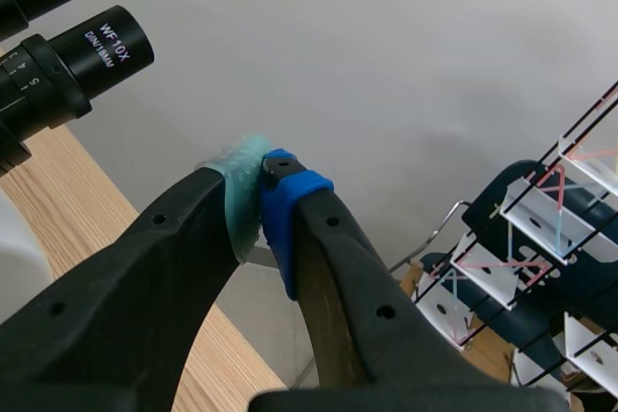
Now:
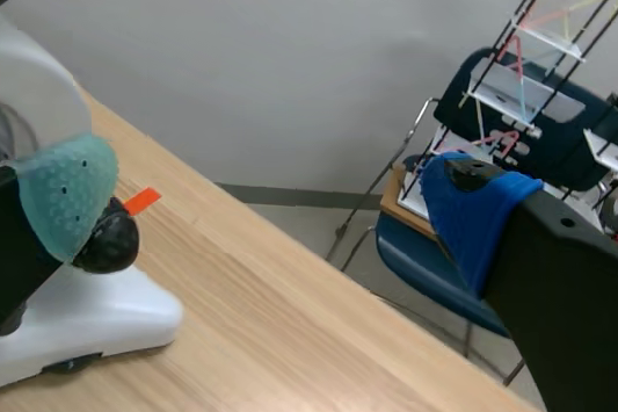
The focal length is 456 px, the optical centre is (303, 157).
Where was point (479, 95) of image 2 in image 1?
[512, 217]
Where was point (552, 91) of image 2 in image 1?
[593, 229]
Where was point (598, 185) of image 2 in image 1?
out of view
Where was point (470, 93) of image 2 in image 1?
[502, 212]
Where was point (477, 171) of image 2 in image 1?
on the gripper
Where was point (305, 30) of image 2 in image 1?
[344, 110]
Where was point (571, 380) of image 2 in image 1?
on the gripper
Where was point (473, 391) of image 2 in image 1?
out of view
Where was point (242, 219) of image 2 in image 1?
[223, 341]
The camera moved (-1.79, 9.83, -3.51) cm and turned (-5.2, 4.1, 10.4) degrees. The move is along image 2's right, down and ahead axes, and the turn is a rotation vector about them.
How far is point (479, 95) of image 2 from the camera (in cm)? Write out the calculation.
Match in image 1: (512, 217)
Lens distortion: small
Corrected for the turn = (512, 217) rotated by (5.2, -4.1, -10.4) degrees = (476, 140)
Disparity in y = 140 - 95 = 45 px
Pixels from centre = 140 - 157 = -17 px
Depth = (focal length * move down - pixels from centre * move ahead) / disparity = (456 * 9.83 - (-17) * (-3.51)) / 45 = (4482.48 - 59.67) / 45 = 4422.81 / 45 = 98.3 cm
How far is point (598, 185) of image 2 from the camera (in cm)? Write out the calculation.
Match in image 1: out of view, so can't triangulate
Estimated depth ~ 117.6 cm
